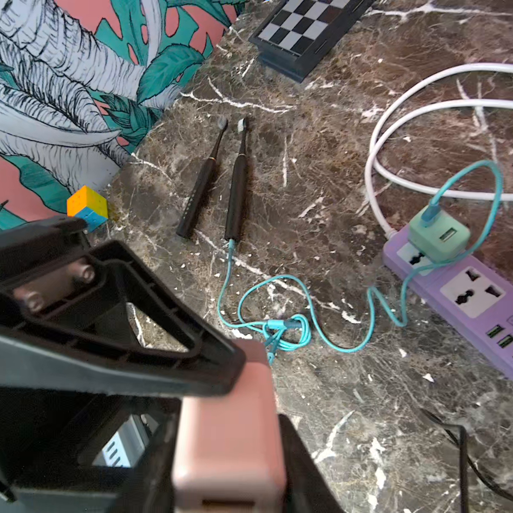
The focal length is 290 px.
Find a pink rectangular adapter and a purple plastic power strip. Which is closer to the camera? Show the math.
Pink rectangular adapter: pixel (228, 426), depth ≈ 7.2 cm
Purple plastic power strip: pixel (507, 319), depth ≈ 24.0 cm
Comparison: 7.2 < 24.0
Closer: pink rectangular adapter
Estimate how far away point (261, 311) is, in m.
0.380
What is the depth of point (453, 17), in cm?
37.6
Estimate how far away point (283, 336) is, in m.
0.356
